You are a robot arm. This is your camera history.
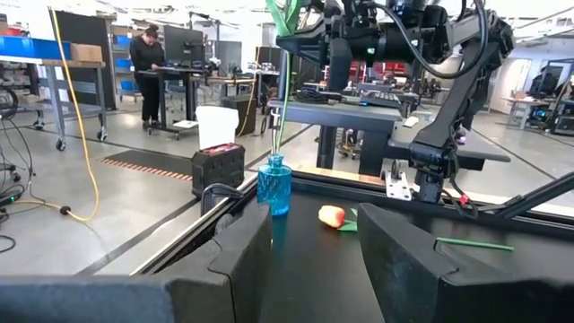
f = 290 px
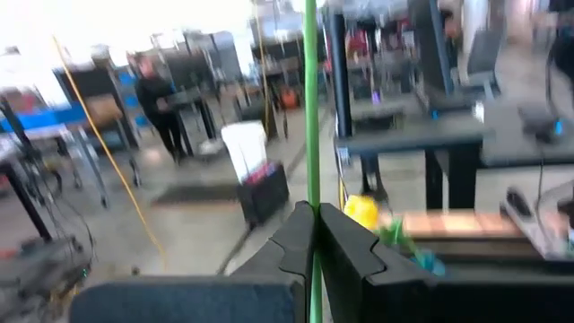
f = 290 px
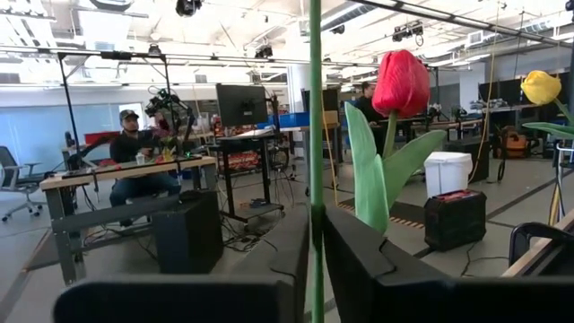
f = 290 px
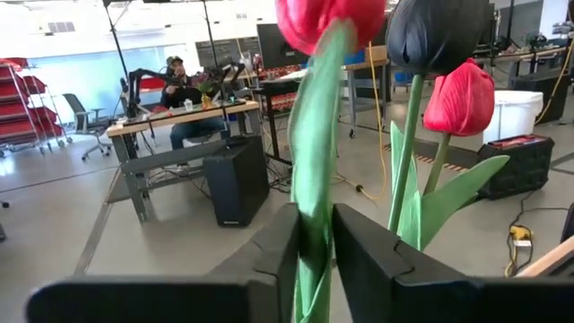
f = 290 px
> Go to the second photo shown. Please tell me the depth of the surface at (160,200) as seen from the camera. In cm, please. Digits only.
322.5
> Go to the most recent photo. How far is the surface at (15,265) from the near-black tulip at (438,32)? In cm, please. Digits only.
296.0
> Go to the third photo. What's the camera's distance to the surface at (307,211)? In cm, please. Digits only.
9.6
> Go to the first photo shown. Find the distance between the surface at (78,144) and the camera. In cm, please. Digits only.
344.4
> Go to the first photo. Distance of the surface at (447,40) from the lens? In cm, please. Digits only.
42.9
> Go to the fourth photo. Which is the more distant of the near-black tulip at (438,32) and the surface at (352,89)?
surface at (352,89)
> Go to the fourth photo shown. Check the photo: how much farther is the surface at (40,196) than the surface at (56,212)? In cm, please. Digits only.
47.4
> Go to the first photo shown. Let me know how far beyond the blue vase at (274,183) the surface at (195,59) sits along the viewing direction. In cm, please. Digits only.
331.3
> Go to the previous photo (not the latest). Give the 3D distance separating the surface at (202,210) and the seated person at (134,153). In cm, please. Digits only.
103.9
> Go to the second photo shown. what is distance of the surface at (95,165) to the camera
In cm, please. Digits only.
350.9
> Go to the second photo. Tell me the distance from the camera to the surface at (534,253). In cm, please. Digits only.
54.2
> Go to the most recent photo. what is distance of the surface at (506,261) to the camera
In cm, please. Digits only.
153.3
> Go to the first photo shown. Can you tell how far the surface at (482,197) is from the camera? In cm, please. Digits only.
67.4
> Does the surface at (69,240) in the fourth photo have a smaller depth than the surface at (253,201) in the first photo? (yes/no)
No
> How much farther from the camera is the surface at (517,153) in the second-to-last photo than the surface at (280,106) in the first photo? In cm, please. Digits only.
382.3
